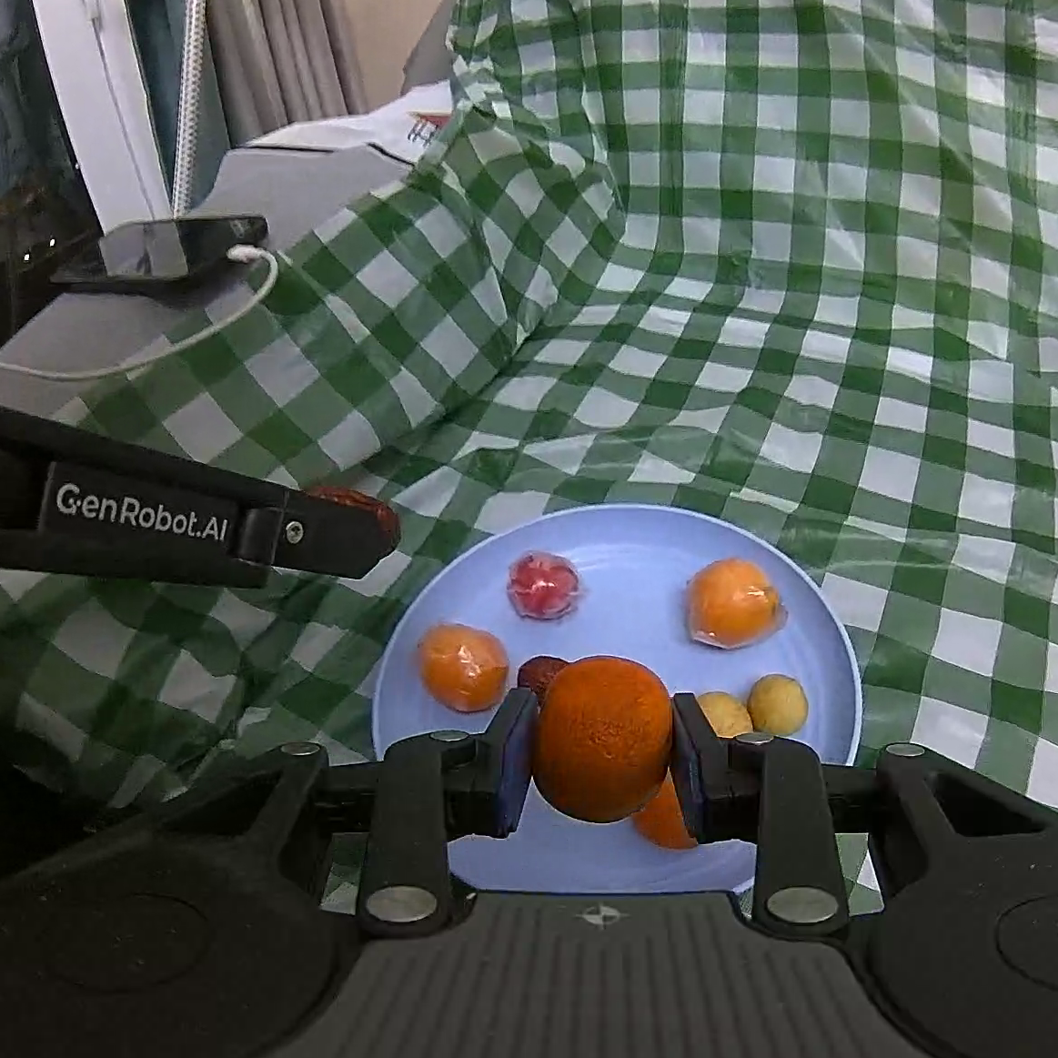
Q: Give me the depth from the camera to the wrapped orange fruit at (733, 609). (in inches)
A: About 11.2 inches
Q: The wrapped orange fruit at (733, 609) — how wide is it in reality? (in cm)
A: About 4.1 centimetres
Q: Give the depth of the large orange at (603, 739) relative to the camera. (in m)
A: About 0.119 metres
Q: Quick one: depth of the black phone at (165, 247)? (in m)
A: About 0.313 metres
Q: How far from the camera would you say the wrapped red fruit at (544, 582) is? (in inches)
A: About 12.0 inches
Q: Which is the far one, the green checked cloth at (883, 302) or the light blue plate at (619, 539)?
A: The green checked cloth
